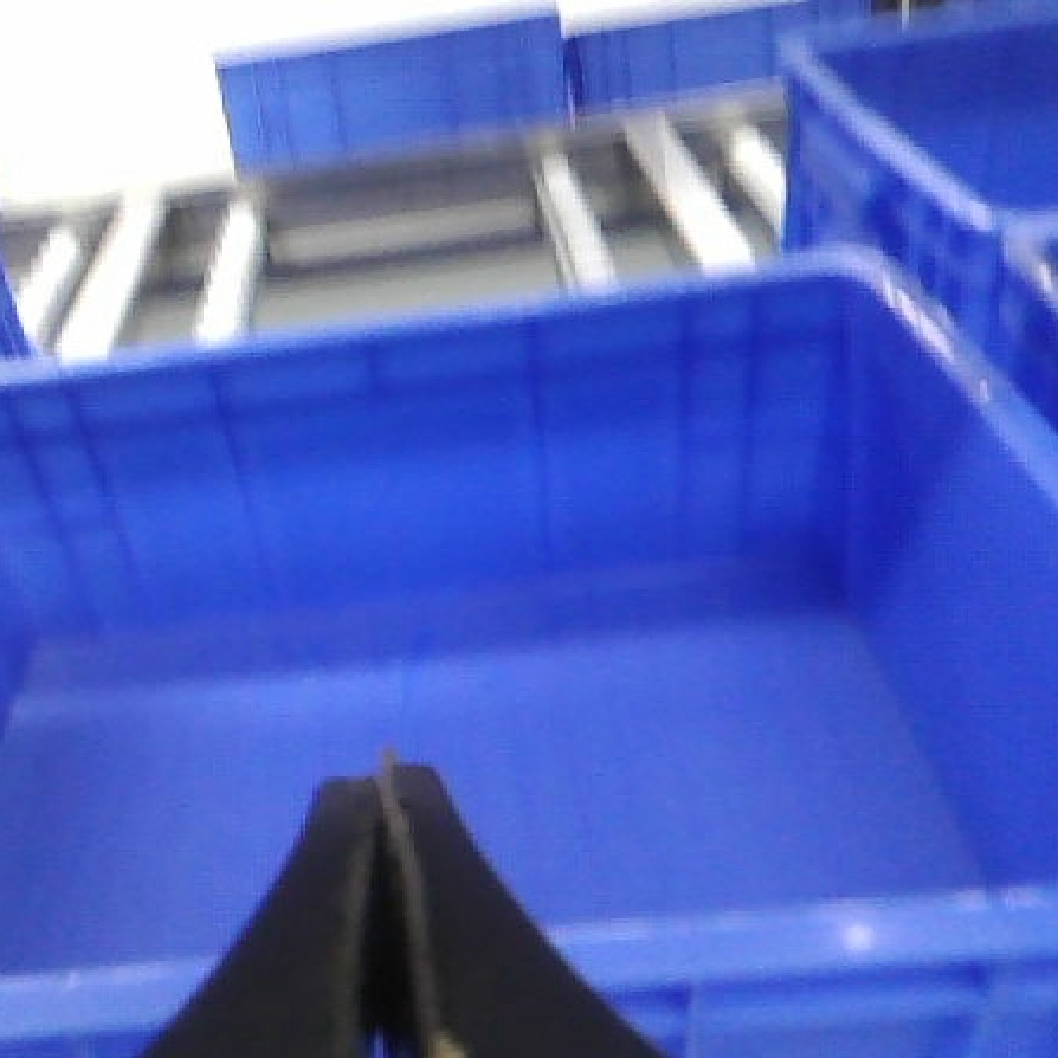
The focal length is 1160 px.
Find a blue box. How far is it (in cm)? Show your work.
Position in the image: (308, 107)
Endpoints: (227, 119), (562, 68)
Apparent size = √((562 - 227)² + (119 - 68)²) = 339 px
True size ≈ 41.6 cm
Distance from the camera = focal length × true size / apparent size = 1160 × 41.6 / 339 = 142.3 cm
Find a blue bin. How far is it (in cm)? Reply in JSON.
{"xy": [730, 590], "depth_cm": 56.1}
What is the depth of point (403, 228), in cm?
114.3
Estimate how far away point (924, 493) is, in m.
0.44
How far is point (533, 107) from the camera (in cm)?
144.4
